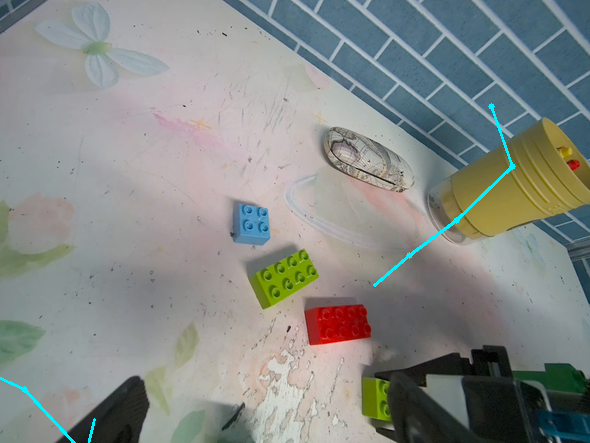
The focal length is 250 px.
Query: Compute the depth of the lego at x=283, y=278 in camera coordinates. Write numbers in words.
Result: Nine inches.
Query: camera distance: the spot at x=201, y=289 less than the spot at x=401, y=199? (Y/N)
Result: Y.
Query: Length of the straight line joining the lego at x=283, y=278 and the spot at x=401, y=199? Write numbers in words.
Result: Eleven inches.
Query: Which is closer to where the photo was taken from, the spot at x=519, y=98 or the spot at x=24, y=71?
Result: The spot at x=24, y=71.
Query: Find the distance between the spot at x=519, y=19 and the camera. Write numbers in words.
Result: Sixteen inches.
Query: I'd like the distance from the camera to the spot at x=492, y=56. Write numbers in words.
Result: Eighteen inches.
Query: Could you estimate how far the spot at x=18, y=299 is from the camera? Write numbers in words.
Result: Six inches.
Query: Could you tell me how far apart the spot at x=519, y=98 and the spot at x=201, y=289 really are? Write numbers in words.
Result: Twenty-four inches.
